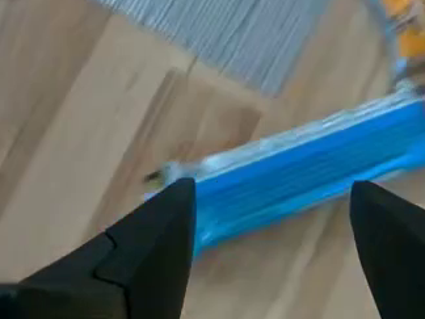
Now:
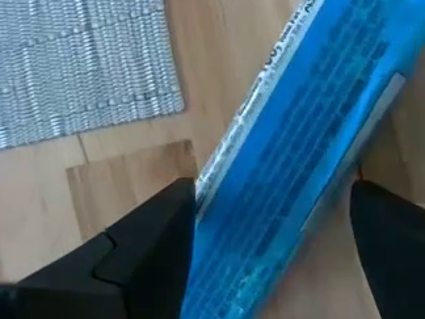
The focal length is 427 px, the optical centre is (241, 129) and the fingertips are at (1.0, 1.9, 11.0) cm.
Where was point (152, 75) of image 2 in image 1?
[271, 62]
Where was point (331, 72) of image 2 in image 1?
[363, 148]
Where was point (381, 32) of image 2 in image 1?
[407, 146]
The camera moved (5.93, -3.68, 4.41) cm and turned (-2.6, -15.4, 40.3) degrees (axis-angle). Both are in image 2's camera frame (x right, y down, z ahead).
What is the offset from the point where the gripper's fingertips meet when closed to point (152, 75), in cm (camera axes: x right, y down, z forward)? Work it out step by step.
In image 1: (271, 62)
Lens distortion: small
Corrected for the turn = (271, 62) rotated by (2.6, 15.4, -40.3) degrees = (321, -3)
Disparity in x = 321 - 152 = 169 px
Pixels from centre = 321 - 241 = 80 px
Depth = (focal length × move right - pixels from centre × move ahead) / disparity = (427 × 5.93 - 80 × 4.41) / 169 = (2532.11 - 352.8) / 169 = 2179.31 / 169 = 12.9 cm
Right of the camera = (x - centre x) × depth / focal length = (152 - 241) × 12.9 / 427 = -2.7 cm
Down from the camera = (y - centre y) × depth / focal length = (75 - 129) × 12.9 / 427 = -1.6 cm
From the fingertips = (right, down, depth) - fingertips = (-2.7, -1.6, 12.9) - (1.0, 1.9, 11.0) = (-3.7, -3.5, 1.9) cm
If I closed now, would that point be between the fingertips? no
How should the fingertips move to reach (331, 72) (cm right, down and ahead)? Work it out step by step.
In image 1: (363, 148)
Lens distortion: small
Corrected for the turn = (363, 148) rotated by (2.6, 15.4, -40.3) degrees = (465, -5)
Disparity in x = 465 - 331 = 134 px
Pixels from centre = 465 - 241 = 224 px
Depth = (focal length × move right - pixels from centre × move ahead) / disparity = (427 × 5.93 - 224 × 4.41) / 134 = (2532.11 - 987.84) / 134 = 1544.27 / 134 = 11.5 cm
Right of the camera = (x - centre x) × depth / focal length = (331 - 241) × 11.5 / 427 = 2.4 cm
Down from the camera = (y - centre y) × depth / focal length = (72 - 129) × 11.5 / 427 = -1.5 cm
From the fingertips = (right, down, depth) - fingertips = (2.4, -1.5, 11.5) - (1.0, 1.9, 11.0) = (1.4, -3.4, 0.5) cm
If I closed now, would that point be between the fingertips? no
